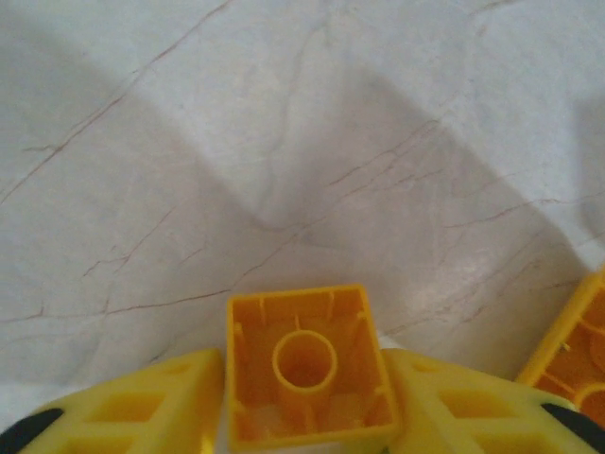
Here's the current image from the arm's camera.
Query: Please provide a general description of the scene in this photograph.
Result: A yellow gripper with two fingers is positioned around a square yellow-orange plastic brick whose hollow underside faces the camera. Part of another brick of similar colour is visible at the right edge. The background is a pale, veined surface with soft shadows across it.
Query: Of point [177, 412] and the yellow-orange brick at [302, 355], which sits deeper in the scene?
Result: the yellow-orange brick at [302, 355]
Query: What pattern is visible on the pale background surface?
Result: Marble-like reddish veins
Query: how far away is point [128, 242] from the camera in this shot
(Unit: inches)
Result: 3.5 in
Query: Estimate how far from the lens point [245, 218] is. (Unit: inches)
Result: 3.6 in
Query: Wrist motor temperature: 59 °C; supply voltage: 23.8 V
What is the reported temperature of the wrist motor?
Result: 59 °C
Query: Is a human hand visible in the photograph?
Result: No
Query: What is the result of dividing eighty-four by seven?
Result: Twelve
